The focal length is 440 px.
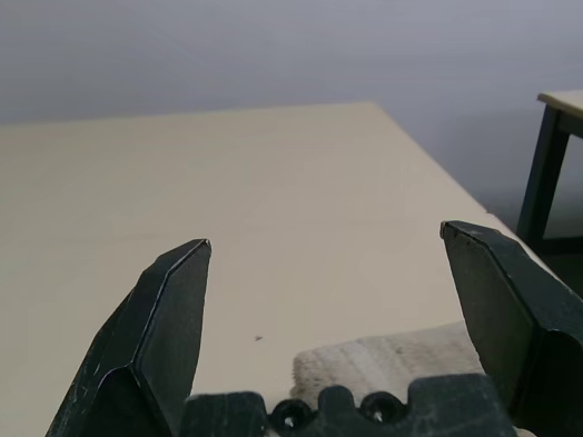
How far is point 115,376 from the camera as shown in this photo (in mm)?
75

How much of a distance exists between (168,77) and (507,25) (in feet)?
2.747

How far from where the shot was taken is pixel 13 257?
0.410 metres

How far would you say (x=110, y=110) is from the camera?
3.402ft

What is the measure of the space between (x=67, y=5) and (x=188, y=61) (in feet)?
0.916

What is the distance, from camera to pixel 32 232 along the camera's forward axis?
0.451 m

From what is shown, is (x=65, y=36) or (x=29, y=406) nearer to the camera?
(x=29, y=406)

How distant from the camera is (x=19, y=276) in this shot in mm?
386

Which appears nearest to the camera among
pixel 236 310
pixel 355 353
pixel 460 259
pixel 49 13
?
pixel 460 259

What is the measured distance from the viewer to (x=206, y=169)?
642mm

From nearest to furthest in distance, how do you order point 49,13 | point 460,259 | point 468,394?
1. point 468,394
2. point 460,259
3. point 49,13

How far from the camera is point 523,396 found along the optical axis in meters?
0.086

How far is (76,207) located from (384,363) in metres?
0.431

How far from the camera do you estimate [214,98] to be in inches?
42.00

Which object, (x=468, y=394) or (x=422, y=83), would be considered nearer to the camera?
(x=468, y=394)

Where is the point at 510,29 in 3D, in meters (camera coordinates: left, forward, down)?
(-0.538, 1.093, -0.467)

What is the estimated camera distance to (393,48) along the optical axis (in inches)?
42.36

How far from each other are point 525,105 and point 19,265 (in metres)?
1.249

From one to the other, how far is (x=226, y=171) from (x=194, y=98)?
49.7cm

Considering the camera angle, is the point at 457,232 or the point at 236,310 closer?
the point at 457,232

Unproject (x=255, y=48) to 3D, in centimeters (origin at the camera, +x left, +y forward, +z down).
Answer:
(8.6, 102.4, -40.2)

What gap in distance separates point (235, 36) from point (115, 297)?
0.799 metres

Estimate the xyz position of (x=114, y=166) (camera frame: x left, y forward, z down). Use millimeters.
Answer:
(261, 632, -77)
